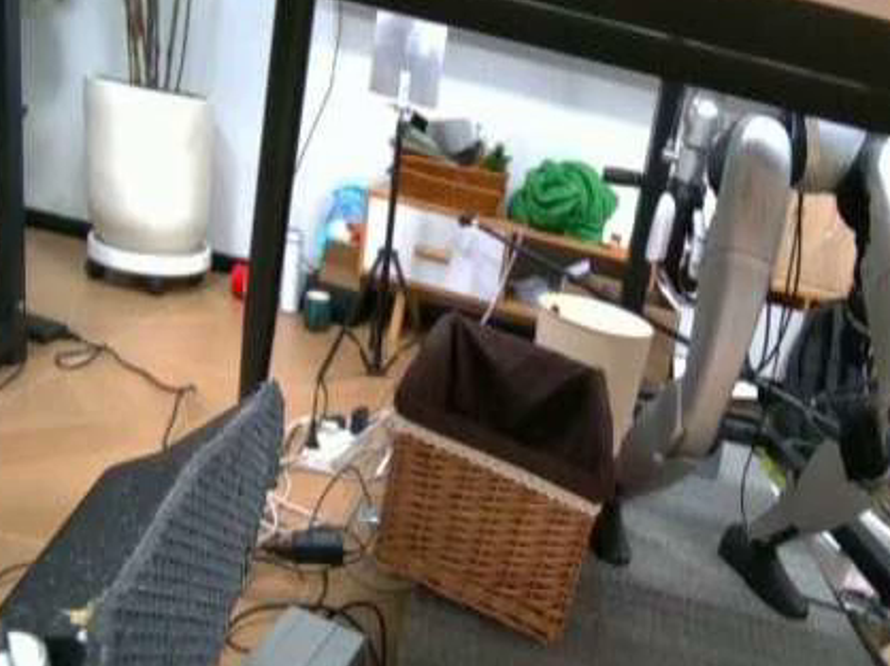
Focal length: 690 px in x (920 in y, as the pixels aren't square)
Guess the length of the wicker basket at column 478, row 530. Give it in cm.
Along its longest axis, the wicker basket at column 478, row 530 measures 28.5 centimeters.
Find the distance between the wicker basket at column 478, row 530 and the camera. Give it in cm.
The camera sees the wicker basket at column 478, row 530 at a depth of 98.1 centimeters.
